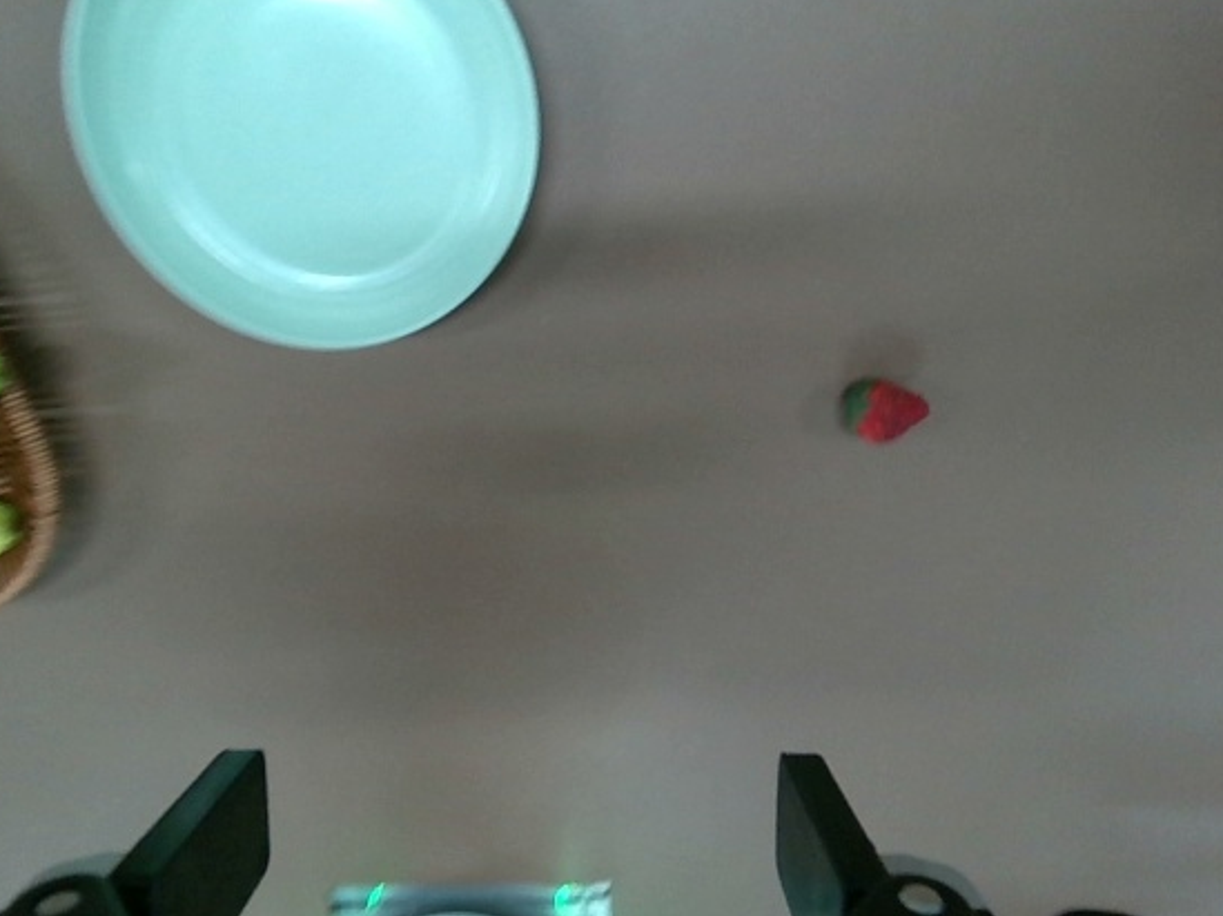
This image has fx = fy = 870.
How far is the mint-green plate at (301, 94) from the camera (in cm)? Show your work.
Actual size ≈ 19.9 cm
Edges: (70, 123), (537, 123)
Apparent size = 537 − 70 = 467 px
Depth = focal length × actual size ÷ apparent size = 870 × 19.9 ÷ 467 = 37.1 cm
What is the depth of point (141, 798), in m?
0.564
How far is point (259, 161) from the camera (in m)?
0.389
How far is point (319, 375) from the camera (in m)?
0.437
